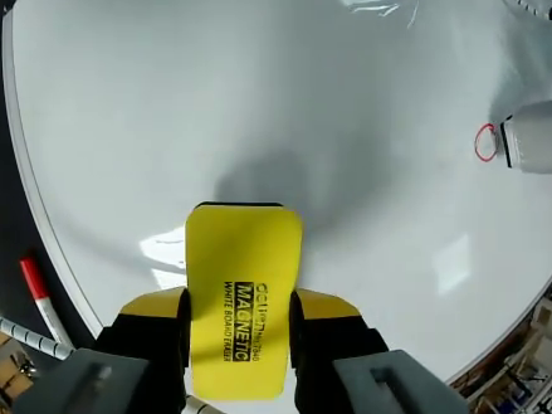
sensor-to-marker seen at [39, 303] distance: 5.9 in
estimated depth of the eraser seen at [244, 290]: 3.9 in
distance from camera to the spot at pixel [171, 210]: 6.0 in
range the eraser seen at [244, 290] to the marker seen at [39, 303]: 8.1 in
